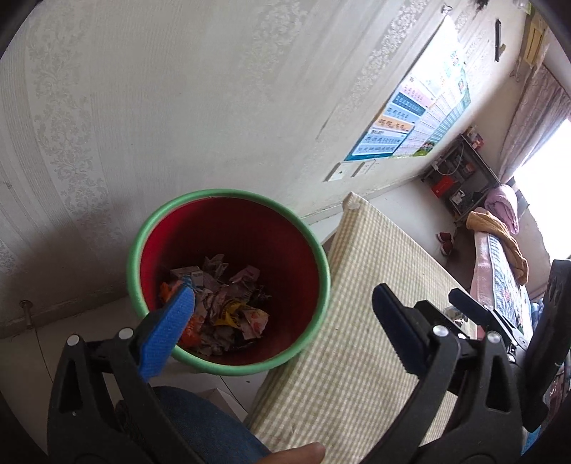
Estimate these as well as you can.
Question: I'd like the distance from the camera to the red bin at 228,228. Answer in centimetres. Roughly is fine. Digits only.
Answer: 37

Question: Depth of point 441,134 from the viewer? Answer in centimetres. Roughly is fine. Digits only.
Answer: 114

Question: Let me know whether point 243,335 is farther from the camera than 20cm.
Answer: Yes

